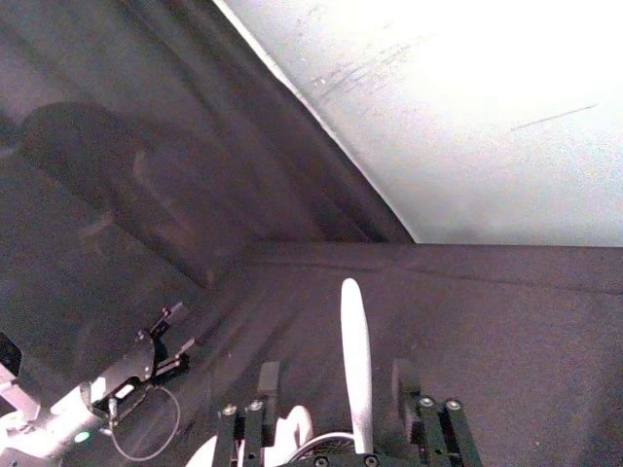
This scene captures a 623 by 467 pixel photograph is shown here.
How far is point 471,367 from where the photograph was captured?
0.299 metres

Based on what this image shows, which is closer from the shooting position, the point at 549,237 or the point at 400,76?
the point at 400,76

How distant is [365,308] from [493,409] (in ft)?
0.626

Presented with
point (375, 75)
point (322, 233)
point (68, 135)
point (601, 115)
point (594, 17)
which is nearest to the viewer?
point (594, 17)

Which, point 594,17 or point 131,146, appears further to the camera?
point 131,146

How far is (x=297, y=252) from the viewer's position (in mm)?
704

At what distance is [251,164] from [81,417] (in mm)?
623

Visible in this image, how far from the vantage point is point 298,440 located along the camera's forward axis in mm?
274

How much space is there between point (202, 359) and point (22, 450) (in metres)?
0.257

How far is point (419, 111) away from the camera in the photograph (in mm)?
706

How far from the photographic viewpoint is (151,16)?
797mm

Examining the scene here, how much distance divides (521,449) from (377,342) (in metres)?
0.167

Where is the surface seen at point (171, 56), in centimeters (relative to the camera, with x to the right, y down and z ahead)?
(-30.2, -38.7, 82.9)

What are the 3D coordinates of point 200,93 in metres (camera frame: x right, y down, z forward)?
(-0.248, -0.316, 0.857)

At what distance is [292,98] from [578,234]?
0.636 m

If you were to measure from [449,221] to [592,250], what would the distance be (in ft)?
2.033

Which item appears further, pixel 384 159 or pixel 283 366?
pixel 384 159

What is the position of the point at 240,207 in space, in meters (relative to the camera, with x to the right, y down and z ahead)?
(-0.173, -0.067, 0.953)

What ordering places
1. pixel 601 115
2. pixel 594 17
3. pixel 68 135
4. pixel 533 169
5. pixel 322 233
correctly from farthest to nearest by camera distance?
pixel 322 233 > pixel 68 135 > pixel 533 169 > pixel 601 115 > pixel 594 17

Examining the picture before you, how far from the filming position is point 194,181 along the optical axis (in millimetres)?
906

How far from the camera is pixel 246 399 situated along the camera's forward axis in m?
0.477

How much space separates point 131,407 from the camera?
49.7 cm

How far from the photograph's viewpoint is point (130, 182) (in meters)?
0.859
